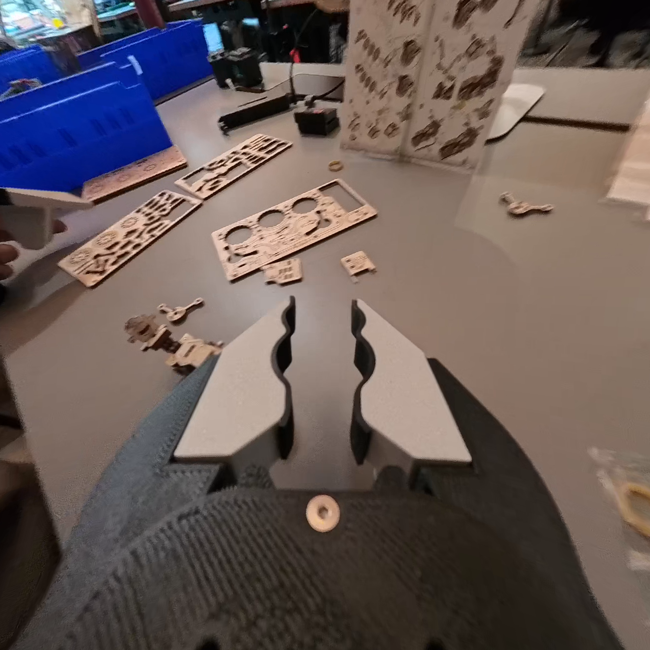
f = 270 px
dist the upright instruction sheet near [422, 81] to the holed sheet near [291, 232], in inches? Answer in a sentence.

The holed sheet near [291, 232] lies at a distance from the upright instruction sheet near [422, 81] of about 8.2 inches.

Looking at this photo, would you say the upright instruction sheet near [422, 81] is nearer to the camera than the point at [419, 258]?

no

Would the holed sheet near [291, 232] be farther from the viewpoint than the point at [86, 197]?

no

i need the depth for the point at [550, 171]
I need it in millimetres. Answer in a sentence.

The distance between the lens and the point at [550, 171] is 276 millimetres.

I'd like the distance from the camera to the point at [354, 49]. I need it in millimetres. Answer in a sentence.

The depth of the point at [354, 49] is 300 millimetres.

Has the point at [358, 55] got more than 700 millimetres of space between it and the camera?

no

